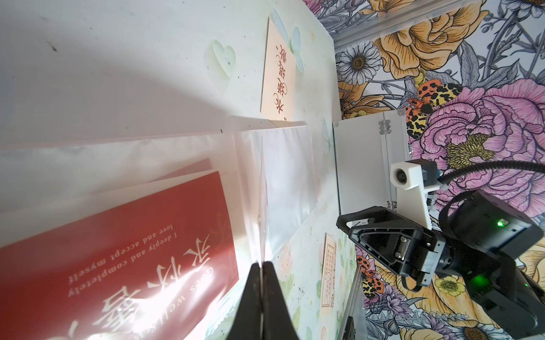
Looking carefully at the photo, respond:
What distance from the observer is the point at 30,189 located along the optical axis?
0.265 ft

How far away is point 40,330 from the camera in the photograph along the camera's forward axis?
0.258 feet

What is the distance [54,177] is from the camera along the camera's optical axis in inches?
3.44

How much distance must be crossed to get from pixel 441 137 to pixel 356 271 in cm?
46.4

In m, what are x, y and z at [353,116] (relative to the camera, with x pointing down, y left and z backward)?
(-0.168, -0.268, -0.666)

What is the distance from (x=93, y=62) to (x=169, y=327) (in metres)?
0.16

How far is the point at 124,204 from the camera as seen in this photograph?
10.6 cm

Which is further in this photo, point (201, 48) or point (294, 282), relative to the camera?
point (294, 282)

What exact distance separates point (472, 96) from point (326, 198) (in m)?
0.45

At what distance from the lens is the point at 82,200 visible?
9.3 centimetres

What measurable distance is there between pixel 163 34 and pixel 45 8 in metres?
0.07

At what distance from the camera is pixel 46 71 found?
93mm

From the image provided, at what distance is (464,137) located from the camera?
1.763 feet

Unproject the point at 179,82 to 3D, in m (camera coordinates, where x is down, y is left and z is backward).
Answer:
(-0.067, 0.076, -0.157)

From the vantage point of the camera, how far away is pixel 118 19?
121mm

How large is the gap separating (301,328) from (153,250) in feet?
0.99

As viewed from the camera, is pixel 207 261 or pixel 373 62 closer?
pixel 207 261

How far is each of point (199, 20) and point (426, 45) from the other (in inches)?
24.84

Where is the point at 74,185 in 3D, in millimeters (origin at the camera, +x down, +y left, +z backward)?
(7, 96, -92)

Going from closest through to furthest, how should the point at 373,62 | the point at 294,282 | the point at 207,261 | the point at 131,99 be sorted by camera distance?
the point at 131,99, the point at 207,261, the point at 294,282, the point at 373,62

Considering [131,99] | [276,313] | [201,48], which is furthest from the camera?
[201,48]

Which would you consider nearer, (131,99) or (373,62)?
(131,99)

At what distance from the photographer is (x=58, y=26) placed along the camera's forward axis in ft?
0.32
